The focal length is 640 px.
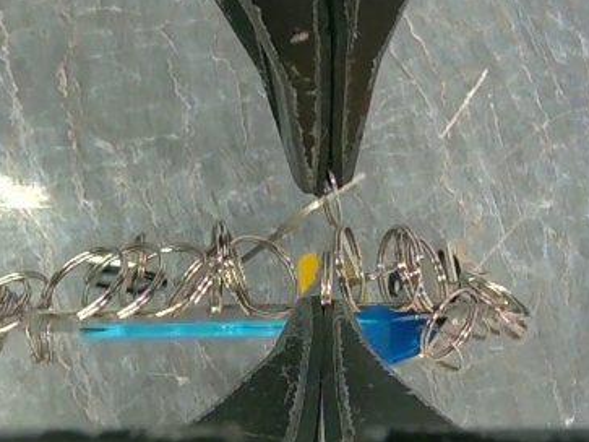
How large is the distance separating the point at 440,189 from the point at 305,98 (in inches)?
11.50

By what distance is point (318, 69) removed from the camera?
0.371 feet

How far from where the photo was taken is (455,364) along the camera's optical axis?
375 millimetres

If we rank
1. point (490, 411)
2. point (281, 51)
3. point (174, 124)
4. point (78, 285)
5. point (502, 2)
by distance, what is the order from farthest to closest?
point (502, 2), point (490, 411), point (174, 124), point (78, 285), point (281, 51)

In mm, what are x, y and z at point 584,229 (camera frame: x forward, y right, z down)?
(428, 202, 6)

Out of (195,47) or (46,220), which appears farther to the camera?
(195,47)

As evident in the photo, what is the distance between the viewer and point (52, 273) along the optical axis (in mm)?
316

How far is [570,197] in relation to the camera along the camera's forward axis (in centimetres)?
42.9

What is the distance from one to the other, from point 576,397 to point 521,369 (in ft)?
0.15

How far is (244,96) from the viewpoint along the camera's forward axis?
1.201ft

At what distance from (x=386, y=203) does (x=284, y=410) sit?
304 mm

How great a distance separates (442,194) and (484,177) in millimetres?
36

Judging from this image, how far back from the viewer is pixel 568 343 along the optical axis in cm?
40.5

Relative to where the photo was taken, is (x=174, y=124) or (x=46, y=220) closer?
(x=46, y=220)

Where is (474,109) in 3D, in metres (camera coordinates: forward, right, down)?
(0.418, 0.120, -0.074)

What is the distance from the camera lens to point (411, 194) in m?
0.39

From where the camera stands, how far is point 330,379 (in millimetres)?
99

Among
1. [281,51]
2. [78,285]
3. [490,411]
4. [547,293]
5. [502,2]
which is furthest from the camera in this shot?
[502,2]

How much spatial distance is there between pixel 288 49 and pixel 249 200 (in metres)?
0.25

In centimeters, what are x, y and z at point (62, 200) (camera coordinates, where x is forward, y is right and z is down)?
(32.4, -11.5, -1.0)

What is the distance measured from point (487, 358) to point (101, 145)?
256mm

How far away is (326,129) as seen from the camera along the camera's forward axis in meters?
0.13

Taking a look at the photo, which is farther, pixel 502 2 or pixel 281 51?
pixel 502 2
